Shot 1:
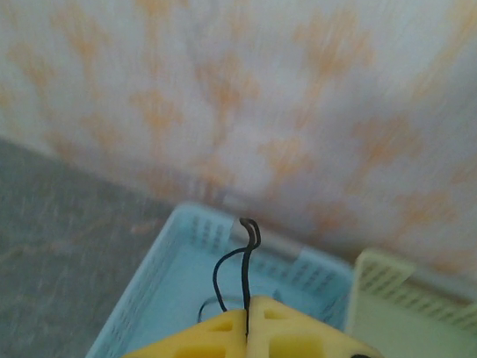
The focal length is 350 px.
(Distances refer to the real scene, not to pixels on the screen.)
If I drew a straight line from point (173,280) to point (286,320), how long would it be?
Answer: Around 354 mm, point to point.
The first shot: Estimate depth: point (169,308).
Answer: It's 389 mm away.
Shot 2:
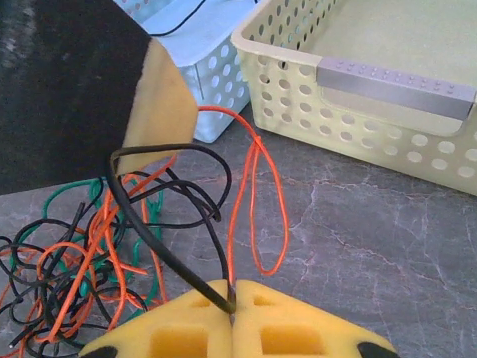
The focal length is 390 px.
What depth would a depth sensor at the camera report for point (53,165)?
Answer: 88 mm or so.
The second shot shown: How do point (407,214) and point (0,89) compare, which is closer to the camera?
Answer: Should be point (0,89).
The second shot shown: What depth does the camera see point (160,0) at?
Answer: Somewhere near 454 mm.
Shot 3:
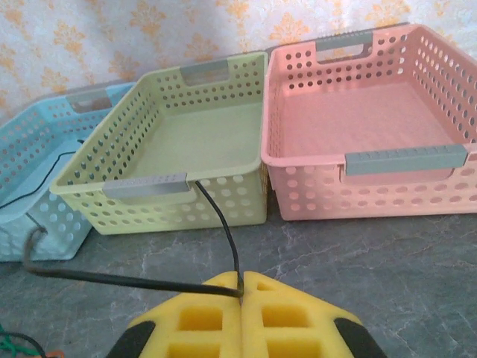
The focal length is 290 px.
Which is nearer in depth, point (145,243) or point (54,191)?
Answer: Point (54,191) sits closer.
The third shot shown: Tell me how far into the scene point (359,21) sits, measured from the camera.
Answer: Roughly 429 mm from the viewpoint.
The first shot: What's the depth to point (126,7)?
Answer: Maybe 279 mm.
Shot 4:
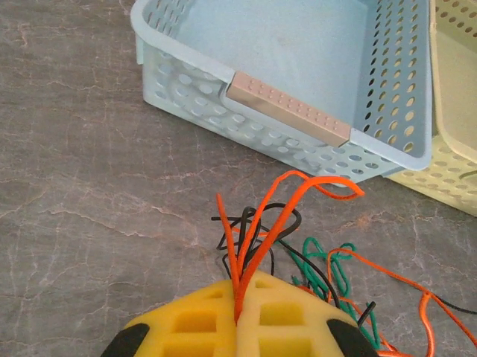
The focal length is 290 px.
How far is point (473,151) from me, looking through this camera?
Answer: 208 mm or so.
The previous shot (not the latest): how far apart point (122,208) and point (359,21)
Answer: They're about 416 mm apart.
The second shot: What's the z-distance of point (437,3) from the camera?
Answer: 393 mm or so.
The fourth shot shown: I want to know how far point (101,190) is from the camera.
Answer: I'd estimate 204 mm.
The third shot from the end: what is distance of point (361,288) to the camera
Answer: Close to 220 mm.
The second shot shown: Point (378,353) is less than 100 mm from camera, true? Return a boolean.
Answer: true
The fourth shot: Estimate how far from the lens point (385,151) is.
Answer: Close to 184 mm.
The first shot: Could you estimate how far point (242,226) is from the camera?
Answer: Somewhere near 371 mm.
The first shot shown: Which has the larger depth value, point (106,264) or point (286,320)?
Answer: Farther: point (106,264)
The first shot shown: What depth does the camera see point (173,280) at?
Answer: Roughly 408 mm.
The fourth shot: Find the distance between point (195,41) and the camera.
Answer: Somewhere near 267 mm.
